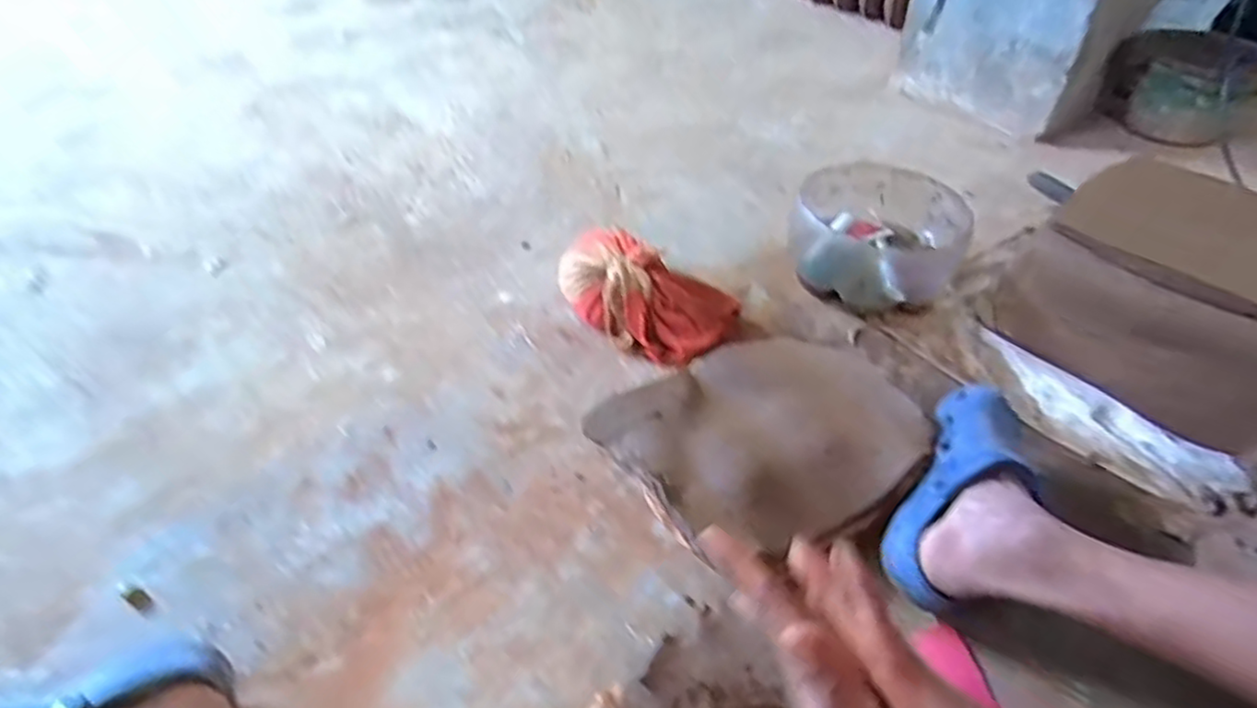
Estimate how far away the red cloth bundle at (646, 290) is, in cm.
92.9
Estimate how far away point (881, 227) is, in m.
0.926
